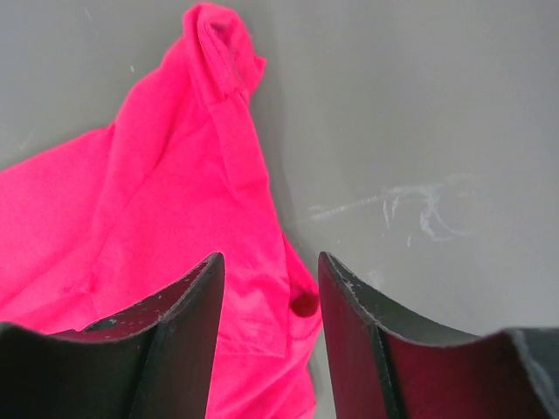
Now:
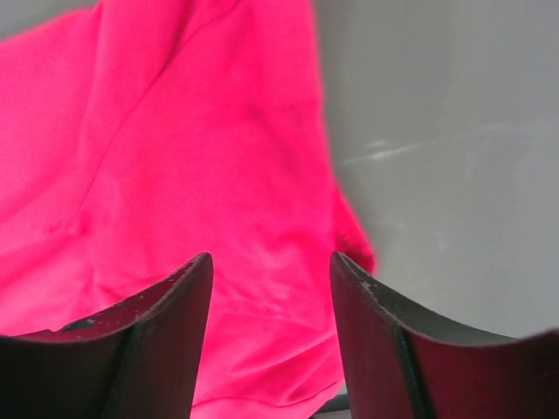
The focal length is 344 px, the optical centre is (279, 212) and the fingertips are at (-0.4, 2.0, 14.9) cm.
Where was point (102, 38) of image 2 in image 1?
[114, 148]
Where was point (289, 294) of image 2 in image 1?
[258, 331]
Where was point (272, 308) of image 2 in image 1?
[245, 345]
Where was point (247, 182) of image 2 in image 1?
[220, 242]
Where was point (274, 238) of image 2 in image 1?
[243, 285]
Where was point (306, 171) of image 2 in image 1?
[263, 231]
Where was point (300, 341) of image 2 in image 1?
[269, 373]
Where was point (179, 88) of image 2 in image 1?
[167, 178]
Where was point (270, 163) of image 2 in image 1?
[236, 226]
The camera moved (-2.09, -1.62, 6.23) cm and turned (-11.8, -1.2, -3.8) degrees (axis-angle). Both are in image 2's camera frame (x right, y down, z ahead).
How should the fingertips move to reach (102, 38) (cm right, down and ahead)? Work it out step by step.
In image 1: (114, 148)
Lens distortion: small, but there's too little parallax to triangulate reliably
Depth by eye ≈ 16.0 cm
Right of the camera ≈ -8.4 cm
Down from the camera ≈ -8.2 cm
From the fingertips = (right, down, depth) - fingertips = (-8.4, -8.2, 16.0) - (-0.4, 2.0, 14.9) = (-8.0, -10.2, 1.1) cm
Between the fingers? no
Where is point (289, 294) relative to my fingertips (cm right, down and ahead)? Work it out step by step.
In image 1: (258, 331)
Lens distortion: small
Without the rotation = (258, 331) rotated by (11.8, 1.2, 3.8) degrees = (261, 255)
Shift in y = 255 - 294 = -39 px
Pixels from centre = 255 - 212 = 43 px
Depth = (focal length × move down - pixels from centre × move ahead) / shift = (344 × (-1.62) - 43 × 6.23) / (-39) = (-557.28 - 267.89) / (-39) = -825.17 / (-39) = 21.2 cm
Right of the camera = (x - centre x) × depth / focal length = (289 - 279) × 21.2 / 344 = 0.6 cm
Down from the camera = (y - centre y) × depth / focal length = (294 - 212) × 21.2 / 344 = 5.1 cm
From the fingertips = (right, down, depth) - fingertips = (0.6, 5.1, 21.2) - (-0.4, 2.0, 14.9) = (1.0, 3.1, 6.3) cm
Between the fingers? no
